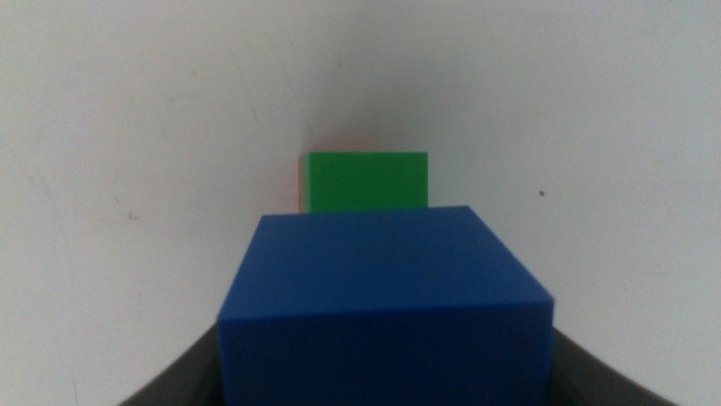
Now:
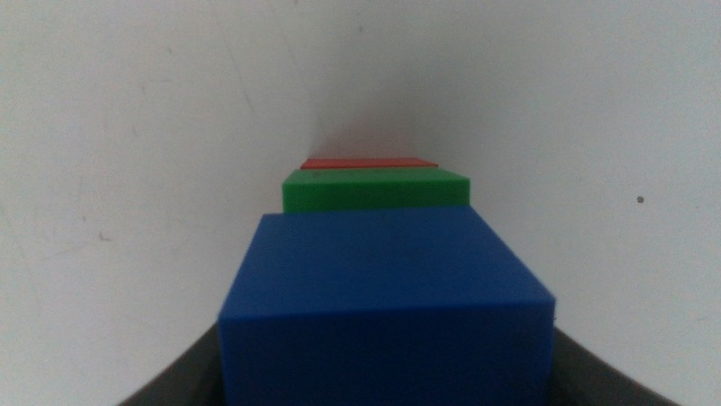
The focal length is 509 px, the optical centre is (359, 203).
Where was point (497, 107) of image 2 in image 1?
[438, 124]
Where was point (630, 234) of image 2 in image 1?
[534, 220]
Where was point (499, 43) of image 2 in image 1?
[439, 78]
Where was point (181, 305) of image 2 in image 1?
[193, 273]
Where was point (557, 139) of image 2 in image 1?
[481, 148]
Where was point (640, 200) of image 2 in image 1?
[542, 193]
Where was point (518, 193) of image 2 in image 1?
[454, 188]
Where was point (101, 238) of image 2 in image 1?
[130, 217]
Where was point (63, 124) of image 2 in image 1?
[105, 125]
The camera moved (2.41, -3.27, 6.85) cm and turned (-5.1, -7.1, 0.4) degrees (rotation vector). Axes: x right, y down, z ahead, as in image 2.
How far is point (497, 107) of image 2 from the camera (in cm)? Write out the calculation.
Same point in image 1: (438, 124)
Lens distortion: small
Corrected for the turn = (438, 124) rotated by (5.1, 7.1, -0.4) degrees = (506, 73)
Disparity in y = 73 - 107 = -34 px
Pixels from centre = 73 - 203 = -130 px
Depth = (focal length * move down - pixels from centre * move ahead) / disparity = (509 * (-3.27) - (-130) * 6.85) / (-34) = (-1664.43 - (-890.5)) / (-34) = -773.93 / (-34) = 22.8 cm
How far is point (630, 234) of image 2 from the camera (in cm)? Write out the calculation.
Same point in image 1: (534, 220)
Lens distortion: small
Corrected for the turn = (534, 220) rotated by (5.1, 7.1, -0.4) degrees = (608, 173)
Disparity in y = 173 - 234 = -61 px
Pixels from centre = 173 - 203 = -30 px
Depth = (focal length * move down - pixels from centre * move ahead) / disparity = (509 * (-3.27) - (-30) * 6.85) / (-61) = (-1664.43 - (-205.5)) / (-61) = -1458.93 / (-61) = 23.9 cm
